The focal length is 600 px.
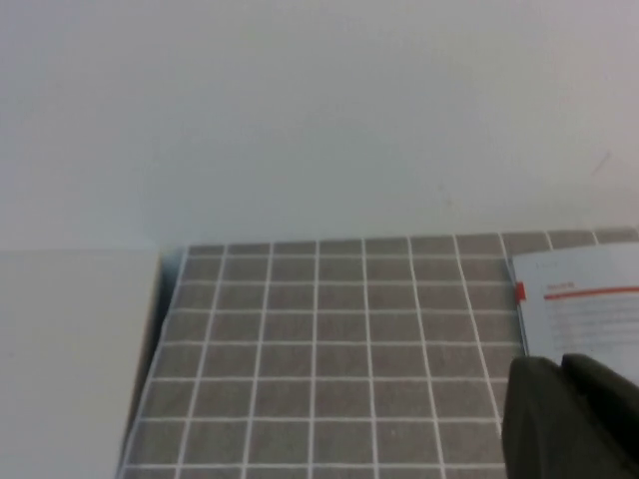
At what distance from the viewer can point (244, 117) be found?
1.838 feet

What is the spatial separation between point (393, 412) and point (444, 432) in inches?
1.68

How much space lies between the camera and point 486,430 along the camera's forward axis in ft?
1.583

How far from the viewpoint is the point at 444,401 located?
0.505 m

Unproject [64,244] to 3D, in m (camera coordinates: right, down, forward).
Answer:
(-0.277, -0.003, 0.666)

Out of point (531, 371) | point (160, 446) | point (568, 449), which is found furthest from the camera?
point (160, 446)

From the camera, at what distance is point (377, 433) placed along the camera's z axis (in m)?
0.482

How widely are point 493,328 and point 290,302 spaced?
0.196 m

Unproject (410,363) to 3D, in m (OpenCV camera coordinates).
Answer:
(0.083, 0.103, 0.536)

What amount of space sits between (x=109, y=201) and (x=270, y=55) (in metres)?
0.236

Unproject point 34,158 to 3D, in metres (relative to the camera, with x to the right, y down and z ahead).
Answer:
(-0.272, -0.086, 0.585)

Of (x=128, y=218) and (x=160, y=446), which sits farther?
(x=128, y=218)

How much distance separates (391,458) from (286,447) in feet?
0.270

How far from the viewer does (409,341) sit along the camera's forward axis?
0.556m

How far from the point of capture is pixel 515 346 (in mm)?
549

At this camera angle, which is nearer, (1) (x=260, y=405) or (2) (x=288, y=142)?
(1) (x=260, y=405)

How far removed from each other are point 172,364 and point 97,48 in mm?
279

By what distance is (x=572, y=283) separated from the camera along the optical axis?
1.998 ft

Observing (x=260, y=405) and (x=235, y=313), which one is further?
(x=235, y=313)

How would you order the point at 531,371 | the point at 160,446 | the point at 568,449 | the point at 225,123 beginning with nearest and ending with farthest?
the point at 568,449 → the point at 531,371 → the point at 160,446 → the point at 225,123

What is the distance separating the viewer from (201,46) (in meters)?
0.511

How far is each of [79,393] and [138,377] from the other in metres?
0.049

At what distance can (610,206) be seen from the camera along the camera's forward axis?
656 millimetres
